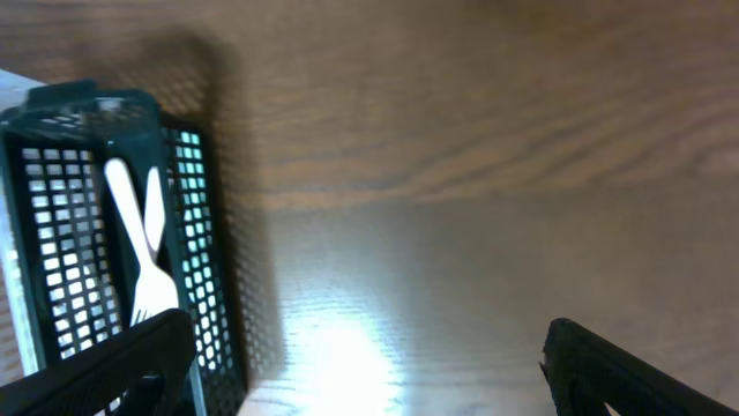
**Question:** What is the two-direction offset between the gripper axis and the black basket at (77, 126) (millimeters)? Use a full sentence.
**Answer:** The in-plane displacement between the gripper axis and the black basket amounts to 230 millimeters left and 7 millimeters up.

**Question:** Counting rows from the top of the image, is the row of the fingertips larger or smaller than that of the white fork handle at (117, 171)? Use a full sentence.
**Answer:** The row number is larger for the fingertips.

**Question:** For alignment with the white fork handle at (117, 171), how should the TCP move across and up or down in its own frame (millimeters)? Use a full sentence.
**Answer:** To center the white fork handle at (117, 171) on the tool axis, the gripper moves 228 millimeters left and 40 millimeters down.

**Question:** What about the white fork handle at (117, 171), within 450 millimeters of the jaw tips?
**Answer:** Yes.

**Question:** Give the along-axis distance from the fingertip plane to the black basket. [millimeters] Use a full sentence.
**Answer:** The axial distance from the jaws to the black basket is 221 millimeters.

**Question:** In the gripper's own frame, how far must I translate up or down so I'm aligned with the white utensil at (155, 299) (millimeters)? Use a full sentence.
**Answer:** In the tool frame, the vertical correction needed to align with the white utensil at (155, 299) is 145 millimeters down.

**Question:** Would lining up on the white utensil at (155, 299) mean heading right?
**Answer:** No.

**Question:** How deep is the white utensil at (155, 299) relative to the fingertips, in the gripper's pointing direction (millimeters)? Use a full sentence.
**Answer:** Depth-wise, along the approach, the white utensil at (155, 299) lies in front of the fingers by 197 millimeters.

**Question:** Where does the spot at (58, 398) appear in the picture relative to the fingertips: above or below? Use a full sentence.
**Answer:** In the picture, the spot at (58, 398) is below the fingertips.

